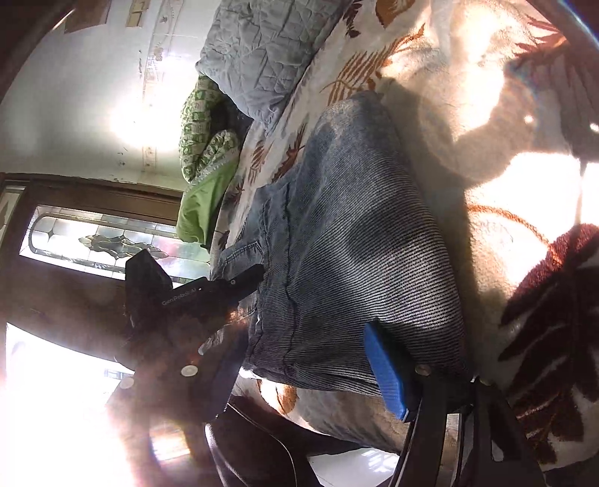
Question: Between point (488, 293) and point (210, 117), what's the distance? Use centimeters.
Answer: 81.4

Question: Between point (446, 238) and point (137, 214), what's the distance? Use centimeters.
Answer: 142.5

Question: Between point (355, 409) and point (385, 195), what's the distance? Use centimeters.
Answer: 13.3

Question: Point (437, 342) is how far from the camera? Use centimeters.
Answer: 7.8

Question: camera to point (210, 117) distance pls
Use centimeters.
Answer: 59.7

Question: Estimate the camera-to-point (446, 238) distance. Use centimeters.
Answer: 9.0

